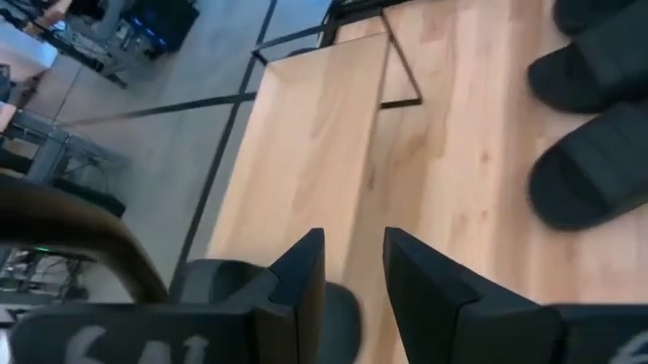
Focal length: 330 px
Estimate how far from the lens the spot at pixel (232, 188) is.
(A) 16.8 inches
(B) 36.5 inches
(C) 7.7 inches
A
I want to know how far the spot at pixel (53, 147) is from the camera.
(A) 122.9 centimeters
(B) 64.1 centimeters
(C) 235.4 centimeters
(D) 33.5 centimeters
C
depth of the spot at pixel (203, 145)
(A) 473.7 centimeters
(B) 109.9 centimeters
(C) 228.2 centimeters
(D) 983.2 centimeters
C
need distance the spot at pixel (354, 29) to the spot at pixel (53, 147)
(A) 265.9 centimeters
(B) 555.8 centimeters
A
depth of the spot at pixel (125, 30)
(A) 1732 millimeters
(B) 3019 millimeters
B
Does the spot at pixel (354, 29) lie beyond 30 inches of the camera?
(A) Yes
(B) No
B
